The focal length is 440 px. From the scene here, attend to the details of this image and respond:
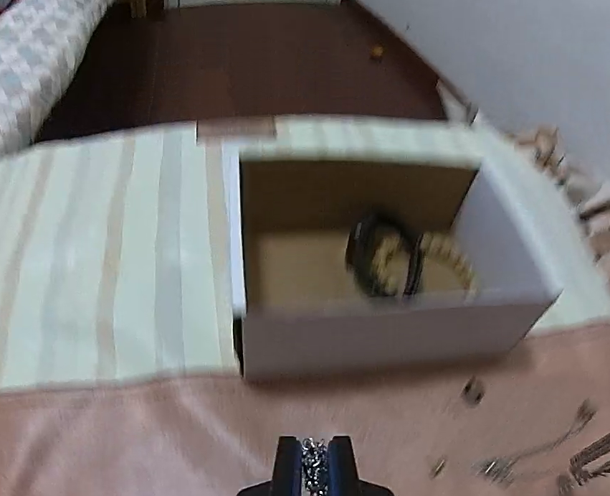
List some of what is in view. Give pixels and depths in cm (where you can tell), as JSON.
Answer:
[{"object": "open white cardboard box", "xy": [379, 335], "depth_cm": 21.9}, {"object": "striped cloth", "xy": [71, 263], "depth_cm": 28.5}, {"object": "thin silver chain", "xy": [312, 479]}]

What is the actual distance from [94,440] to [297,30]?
1922 mm

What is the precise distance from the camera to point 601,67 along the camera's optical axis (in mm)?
767

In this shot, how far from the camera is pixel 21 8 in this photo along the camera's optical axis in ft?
2.08

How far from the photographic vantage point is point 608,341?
0.29 meters

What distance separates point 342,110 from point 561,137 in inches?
25.72

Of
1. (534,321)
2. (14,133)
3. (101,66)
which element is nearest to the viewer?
(534,321)

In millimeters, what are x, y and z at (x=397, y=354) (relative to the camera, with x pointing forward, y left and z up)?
(240, -53, -59)

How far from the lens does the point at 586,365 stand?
27.2cm

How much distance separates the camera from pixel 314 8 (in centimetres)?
207.7

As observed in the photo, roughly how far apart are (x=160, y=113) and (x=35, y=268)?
42.05 inches

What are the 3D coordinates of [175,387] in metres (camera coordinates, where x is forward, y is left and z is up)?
(0.232, 0.074, -0.077)

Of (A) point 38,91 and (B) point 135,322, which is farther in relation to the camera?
(A) point 38,91

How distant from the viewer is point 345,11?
2.09m

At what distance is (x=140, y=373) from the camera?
235mm

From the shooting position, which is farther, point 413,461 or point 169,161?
point 169,161

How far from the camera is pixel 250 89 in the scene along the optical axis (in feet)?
4.47

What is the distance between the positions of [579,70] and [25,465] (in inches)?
46.06
